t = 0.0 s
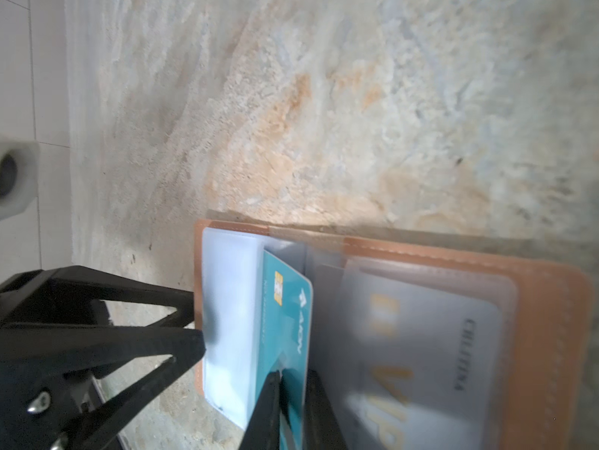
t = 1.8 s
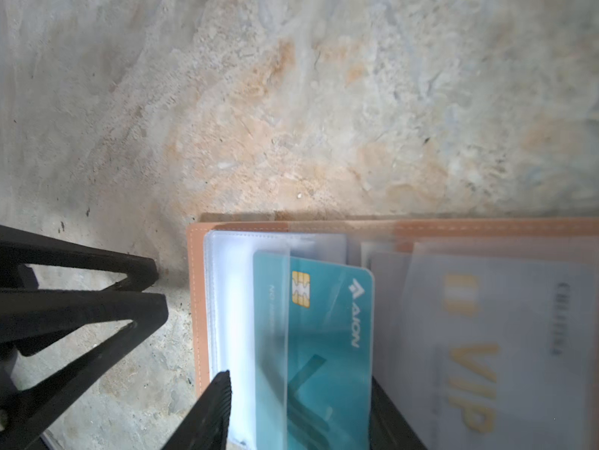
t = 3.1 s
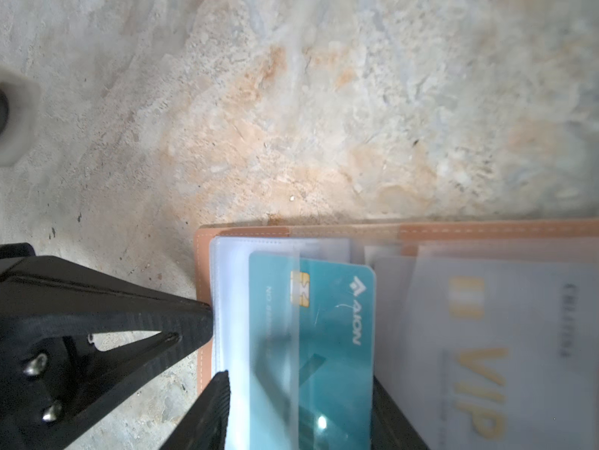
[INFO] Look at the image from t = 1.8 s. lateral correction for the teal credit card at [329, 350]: right 11 millimetres
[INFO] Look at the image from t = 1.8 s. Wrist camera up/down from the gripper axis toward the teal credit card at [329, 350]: up
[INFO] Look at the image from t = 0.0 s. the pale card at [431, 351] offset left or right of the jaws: right 39 millimetres
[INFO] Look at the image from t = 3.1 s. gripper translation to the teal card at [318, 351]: right 8 millimetres / up 19 millimetres / back 3 millimetres
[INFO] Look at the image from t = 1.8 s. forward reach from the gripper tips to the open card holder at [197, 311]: 50 millimetres
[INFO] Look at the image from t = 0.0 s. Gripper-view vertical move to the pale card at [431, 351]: up
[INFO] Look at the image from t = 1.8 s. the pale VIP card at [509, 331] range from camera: 74 millimetres
